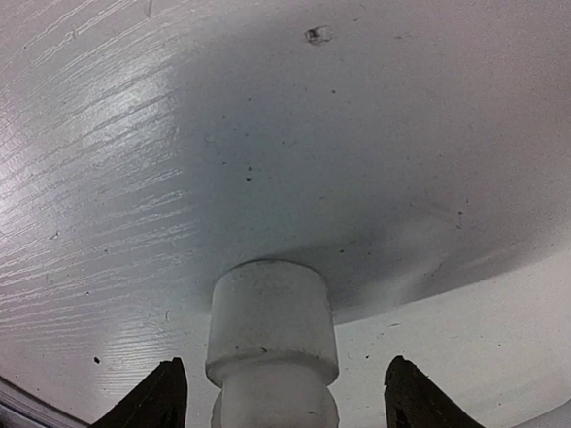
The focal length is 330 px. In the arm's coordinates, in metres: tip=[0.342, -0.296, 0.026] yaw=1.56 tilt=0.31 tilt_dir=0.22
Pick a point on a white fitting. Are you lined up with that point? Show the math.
White fitting: at (273, 365)
Going straight down, the gripper lands at: (285, 312)
Error right in the picture: about -0.004 m
Error up in the picture: about 0.027 m, after correcting for the viewing angle (in raw pixels, the point is below the landing spot)
Picture right, in the arm's axes = (cos(yaw), sin(yaw)) = (cos(1.56), sin(1.56)) = (0.011, 1.000)
Picture up, in the arm's axes = (-sin(yaw), cos(yaw)) = (-1.000, 0.011)
Move = error right * picture right + error up * picture up = -0.004 * (0.011, 1.000) + 0.027 * (-1.000, 0.011) = (-0.027, -0.004) m
Goal = tip + move = (0.342, -0.296) + (-0.027, -0.004) = (0.315, -0.300) m
Length of the move = sqrt((-0.027)^2 + (-0.004)^2) = 0.027 m
Lined up (within 0.02 m)? 0.027 >= 0.02, so no
